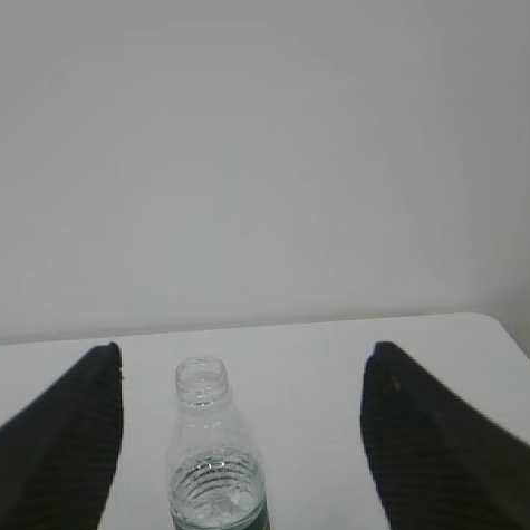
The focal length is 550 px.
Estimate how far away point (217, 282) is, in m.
0.641
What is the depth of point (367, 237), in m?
0.615
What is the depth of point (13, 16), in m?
0.494
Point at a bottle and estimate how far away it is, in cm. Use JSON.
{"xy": [214, 447], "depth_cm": 32.0}
